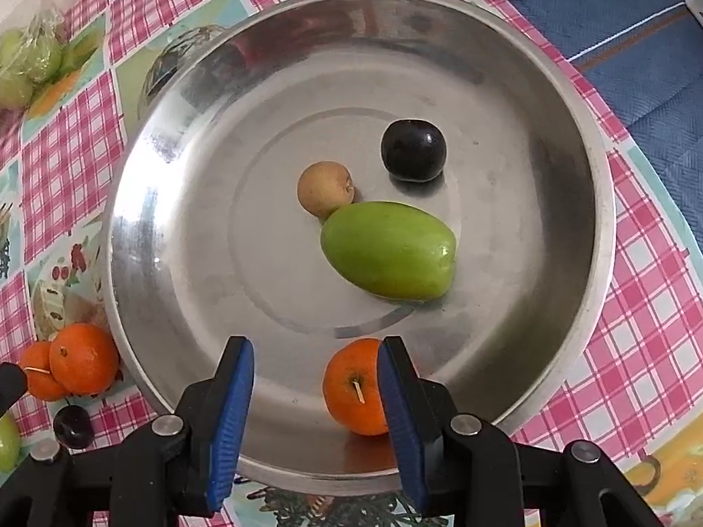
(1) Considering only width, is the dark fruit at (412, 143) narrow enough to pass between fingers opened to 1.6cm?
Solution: Nope.
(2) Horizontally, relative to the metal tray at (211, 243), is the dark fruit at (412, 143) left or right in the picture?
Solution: Right.
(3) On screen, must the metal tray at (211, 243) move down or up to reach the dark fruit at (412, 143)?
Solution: Up.
